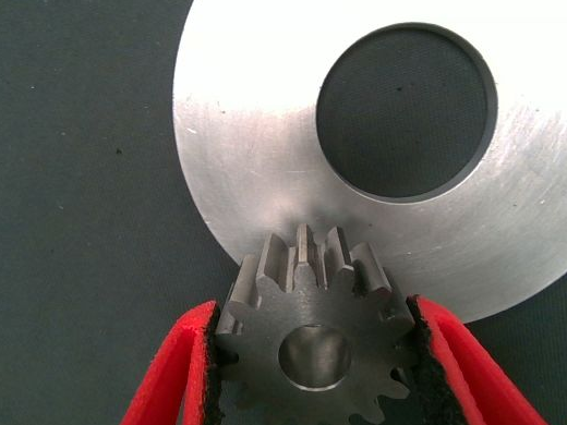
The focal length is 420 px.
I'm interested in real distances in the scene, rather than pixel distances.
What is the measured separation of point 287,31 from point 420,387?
0.313ft

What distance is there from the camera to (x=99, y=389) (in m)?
0.163

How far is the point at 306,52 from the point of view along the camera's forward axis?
0.118 meters

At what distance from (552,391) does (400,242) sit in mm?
81

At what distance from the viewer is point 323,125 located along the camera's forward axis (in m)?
0.129

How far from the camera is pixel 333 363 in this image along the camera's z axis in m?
0.088

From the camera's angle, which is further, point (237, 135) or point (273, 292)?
point (237, 135)

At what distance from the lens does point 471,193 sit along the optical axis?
4.90 inches

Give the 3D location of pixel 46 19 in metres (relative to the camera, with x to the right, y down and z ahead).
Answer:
(-0.074, -0.061, 0.129)

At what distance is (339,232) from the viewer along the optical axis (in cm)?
10.8

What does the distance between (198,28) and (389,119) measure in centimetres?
6.1

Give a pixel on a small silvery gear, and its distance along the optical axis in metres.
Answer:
(311, 348), 0.089 metres

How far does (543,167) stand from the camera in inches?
4.74

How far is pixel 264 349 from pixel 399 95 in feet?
0.273

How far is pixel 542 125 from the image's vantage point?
11.7 centimetres

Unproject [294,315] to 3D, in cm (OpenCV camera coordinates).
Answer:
(0.2, 2.1, 8.4)

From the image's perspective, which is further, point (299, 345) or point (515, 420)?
point (299, 345)

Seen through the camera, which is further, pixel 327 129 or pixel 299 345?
pixel 327 129
